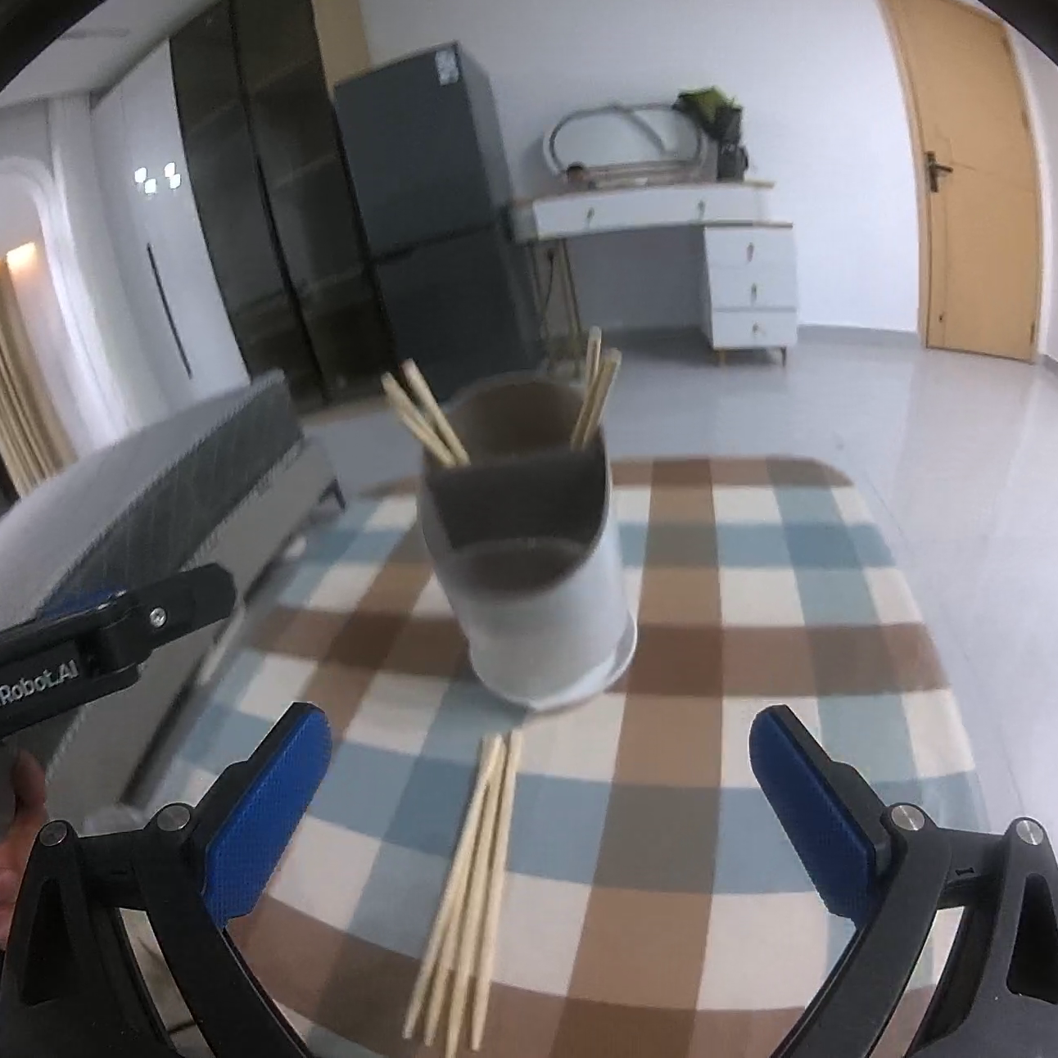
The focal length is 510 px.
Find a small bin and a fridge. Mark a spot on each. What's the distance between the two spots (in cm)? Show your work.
Small bin: at (518, 590), depth ≈ 26.8 cm
Fridge: at (427, 269), depth ≈ 152.4 cm
Gap across the image ≈ 111.4 cm
Depth gap = 152.4 - 26.8 = 125.6 cm
Total distance = √(gap across the image² + depth gap²) = √(111.4² + 125.6²) = 167.9 cm
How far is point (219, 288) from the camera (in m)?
1.665
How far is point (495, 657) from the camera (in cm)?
29.2
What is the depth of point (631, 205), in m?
1.351
